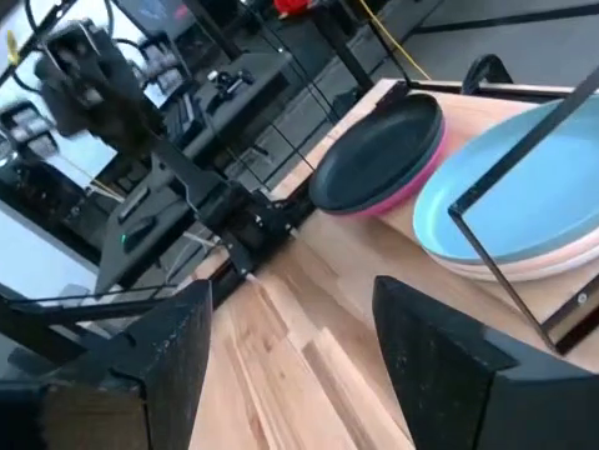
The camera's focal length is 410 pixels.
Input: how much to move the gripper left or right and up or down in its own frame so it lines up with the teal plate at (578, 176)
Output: The alignment correction needed for the teal plate at (578, 176) in gripper coordinates is 266 millimeters to the right and 25 millimeters down.
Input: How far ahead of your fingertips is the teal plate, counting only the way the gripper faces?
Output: The forward distance from the fingertips along the approach axis to the teal plate is 239 millimeters.
